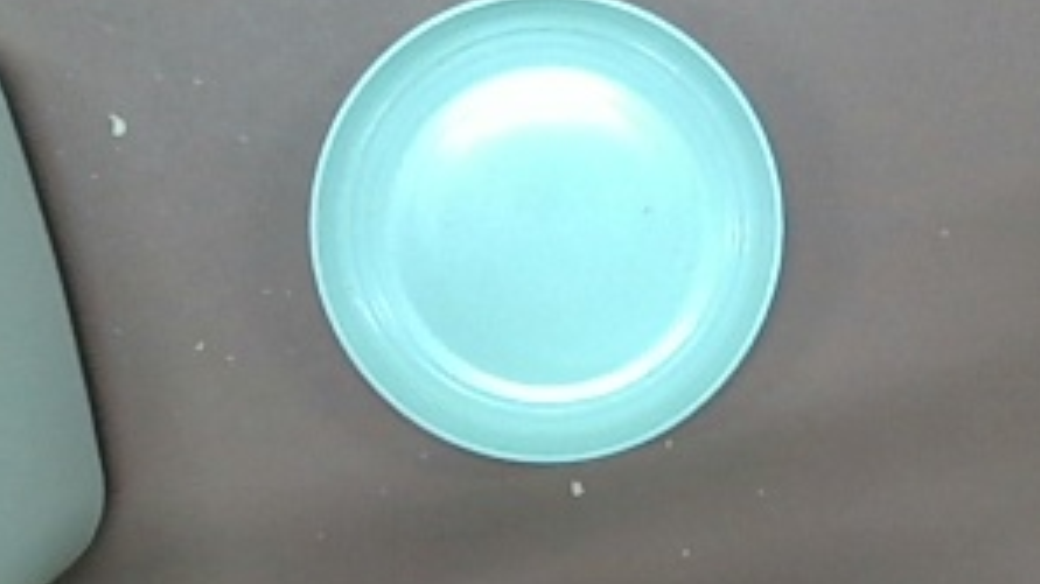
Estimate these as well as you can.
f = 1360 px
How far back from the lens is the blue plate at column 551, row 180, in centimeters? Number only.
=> 58.5
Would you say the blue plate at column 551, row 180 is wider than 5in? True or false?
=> True.
